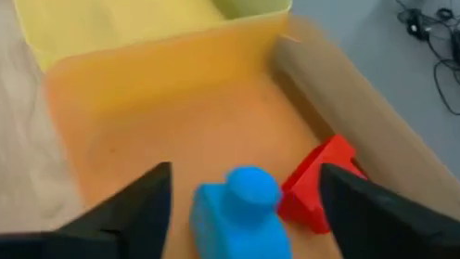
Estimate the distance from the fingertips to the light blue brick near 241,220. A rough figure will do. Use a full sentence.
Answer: From the end effector fingertips to the light blue brick near 241,220 it is 0.05 m.
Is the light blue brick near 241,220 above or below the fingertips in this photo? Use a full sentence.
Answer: In the photo, the light blue brick near 241,220 is below the fingertips.
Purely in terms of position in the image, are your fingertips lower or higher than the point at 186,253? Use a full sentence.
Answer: The fingertips are higher in the image.
